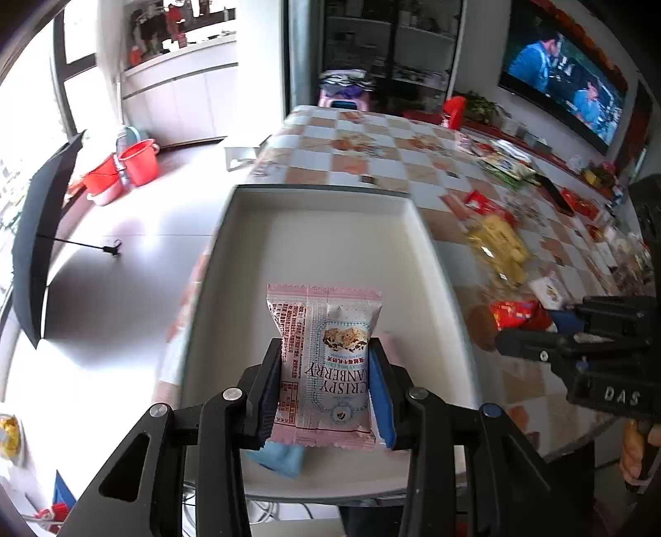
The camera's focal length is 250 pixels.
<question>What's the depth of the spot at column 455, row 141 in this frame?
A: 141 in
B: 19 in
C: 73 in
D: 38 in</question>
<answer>B: 19 in</answer>
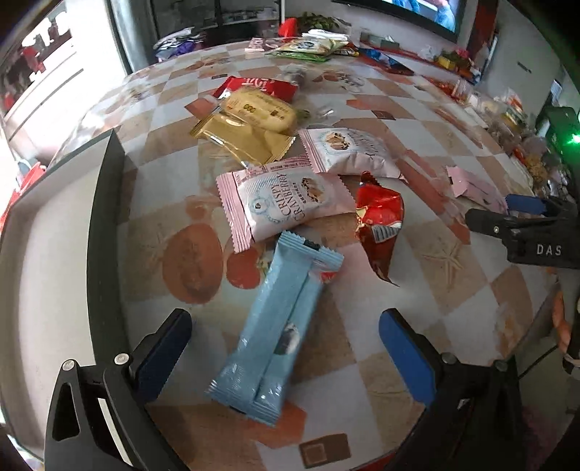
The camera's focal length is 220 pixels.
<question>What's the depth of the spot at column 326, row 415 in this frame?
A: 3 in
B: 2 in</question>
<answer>A: 3 in</answer>
